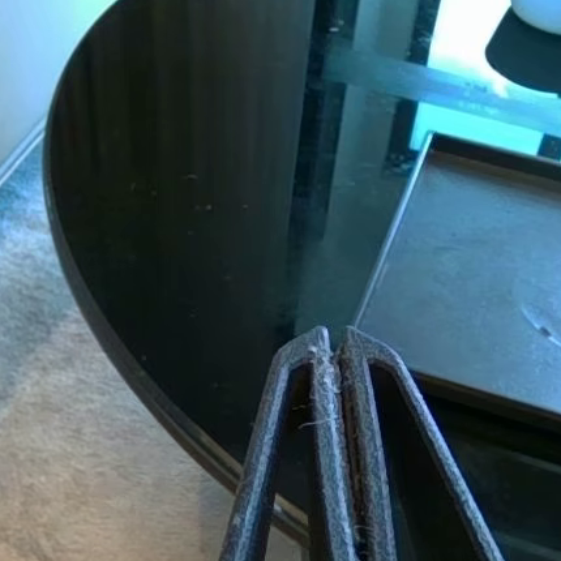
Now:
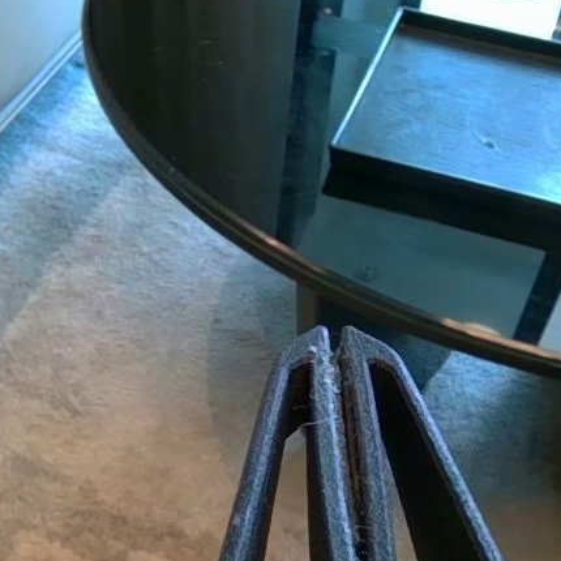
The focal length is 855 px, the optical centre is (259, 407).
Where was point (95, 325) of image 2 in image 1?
[73, 447]
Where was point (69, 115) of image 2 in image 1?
hidden
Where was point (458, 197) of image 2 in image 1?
[506, 416]
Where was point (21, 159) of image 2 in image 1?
out of view
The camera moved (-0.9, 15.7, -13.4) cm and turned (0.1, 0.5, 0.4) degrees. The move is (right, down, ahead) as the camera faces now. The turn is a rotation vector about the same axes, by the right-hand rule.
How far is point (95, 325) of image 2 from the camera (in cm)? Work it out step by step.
Same point in image 1: (73, 447)
Lens distortion: small
With the camera's turn undone = (73, 447) rotated by (-0.1, -0.5, -0.4) degrees = (65, 450)
Disparity in y = 450 - 325 = 125 px
Pixels from centre = 450 - 407 = 43 px
Depth = (focal length × move down - pixels from centre × move ahead) / disparity = (855 × 15.7 - 43 × (-13.4)) / 125 = (13423.5 - (-576.2)) / 125 = 13999.7 / 125 = 112.0 cm
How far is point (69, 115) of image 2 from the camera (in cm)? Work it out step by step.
Same point in image 1: hidden, so can't triangulate
Estimated depth ≈ 141.6 cm
